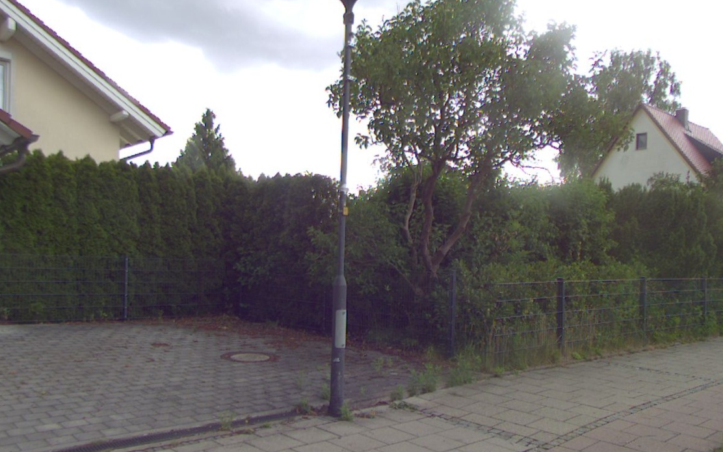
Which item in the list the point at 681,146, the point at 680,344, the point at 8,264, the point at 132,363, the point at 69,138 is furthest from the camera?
the point at 681,146

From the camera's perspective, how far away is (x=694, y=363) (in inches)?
347

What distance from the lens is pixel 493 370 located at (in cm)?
756

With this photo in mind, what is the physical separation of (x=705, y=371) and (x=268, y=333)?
5973 millimetres

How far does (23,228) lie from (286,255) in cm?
426

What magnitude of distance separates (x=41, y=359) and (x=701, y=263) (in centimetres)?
1170

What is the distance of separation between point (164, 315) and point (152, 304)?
1.10 feet

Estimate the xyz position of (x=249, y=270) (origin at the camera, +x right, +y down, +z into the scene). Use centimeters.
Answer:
(-208, 79, 1174)

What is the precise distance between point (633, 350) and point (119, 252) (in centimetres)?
844

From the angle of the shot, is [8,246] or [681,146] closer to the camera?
[8,246]

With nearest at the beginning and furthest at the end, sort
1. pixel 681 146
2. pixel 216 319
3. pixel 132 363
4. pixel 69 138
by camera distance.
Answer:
pixel 132 363 → pixel 216 319 → pixel 69 138 → pixel 681 146

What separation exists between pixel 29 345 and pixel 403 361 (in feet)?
15.1

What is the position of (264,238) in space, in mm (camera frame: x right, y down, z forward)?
(-1780, 223, 11762)

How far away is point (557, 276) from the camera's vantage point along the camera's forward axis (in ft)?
32.7

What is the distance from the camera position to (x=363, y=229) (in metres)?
9.00

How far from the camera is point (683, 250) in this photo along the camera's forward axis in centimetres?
1277

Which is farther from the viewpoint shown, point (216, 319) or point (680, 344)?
point (216, 319)

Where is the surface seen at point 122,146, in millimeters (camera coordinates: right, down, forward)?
(-6691, -2155, 17827)

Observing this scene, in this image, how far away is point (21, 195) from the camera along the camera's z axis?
9.97 meters

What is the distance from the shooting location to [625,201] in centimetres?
1370

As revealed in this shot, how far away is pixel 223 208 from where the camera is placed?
41.2ft

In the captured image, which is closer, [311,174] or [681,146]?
[311,174]

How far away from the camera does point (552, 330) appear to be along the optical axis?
9018 millimetres
